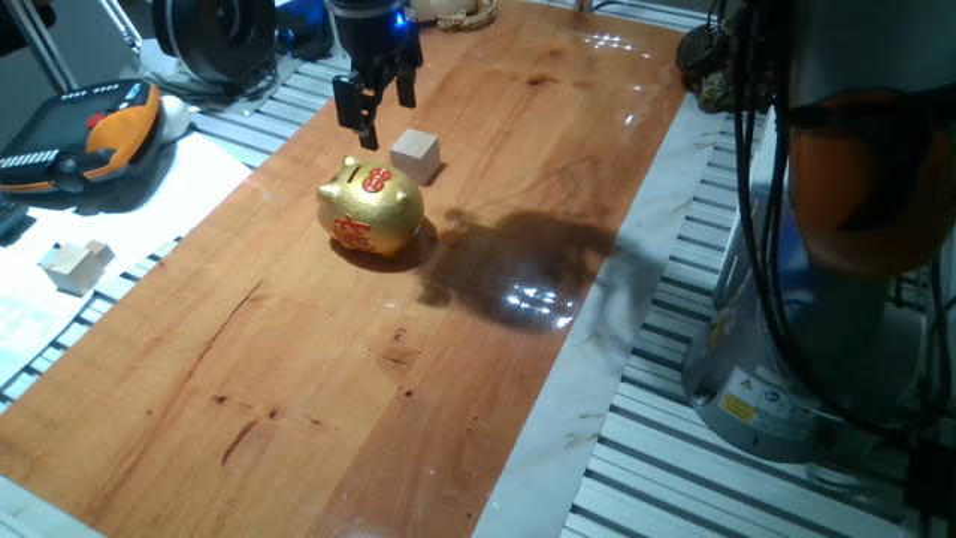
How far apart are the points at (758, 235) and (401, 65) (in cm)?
43.2
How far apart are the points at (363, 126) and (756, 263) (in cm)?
44.6
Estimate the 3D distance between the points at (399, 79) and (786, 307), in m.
0.506
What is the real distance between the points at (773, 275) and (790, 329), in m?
0.055
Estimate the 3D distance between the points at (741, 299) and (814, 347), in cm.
8.4
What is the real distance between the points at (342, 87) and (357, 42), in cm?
4.9
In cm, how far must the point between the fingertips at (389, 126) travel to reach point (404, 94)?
4.7
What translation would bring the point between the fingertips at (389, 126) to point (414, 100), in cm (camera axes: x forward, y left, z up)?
1.5, -3.0, 3.4
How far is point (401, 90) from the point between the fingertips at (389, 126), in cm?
4.9
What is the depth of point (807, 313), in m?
0.655
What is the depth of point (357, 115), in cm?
74.6
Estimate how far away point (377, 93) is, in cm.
75.9
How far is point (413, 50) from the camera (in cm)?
81.5
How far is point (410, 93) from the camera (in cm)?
84.4
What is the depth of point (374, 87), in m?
0.763
